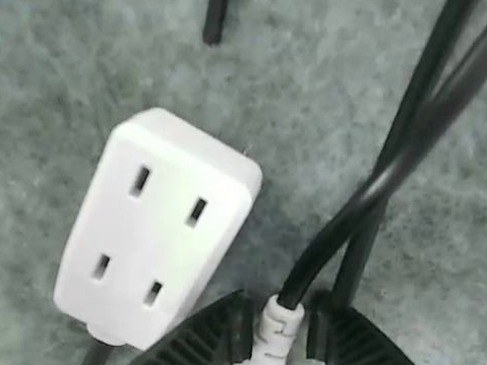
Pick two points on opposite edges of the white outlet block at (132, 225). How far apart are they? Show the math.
Actual span ≈ 2.9 cm
Opposite edges: (83, 200), (216, 267)
Span in the image = √((216 - 83)² + (267 - 200)²) = 149 px
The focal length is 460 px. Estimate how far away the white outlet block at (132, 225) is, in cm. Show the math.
Distance from the camera = focal length × actual span / span in the image = 460 × 2.9 / 149 = 9.0 cm
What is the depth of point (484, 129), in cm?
10.2
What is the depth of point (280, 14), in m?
0.095
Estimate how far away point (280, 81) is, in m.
0.099
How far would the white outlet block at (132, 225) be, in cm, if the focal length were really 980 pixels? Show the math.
Distance from the camera = focal length × actual span / span in the image = 980 × 2.9 / 149 = 19.1 cm
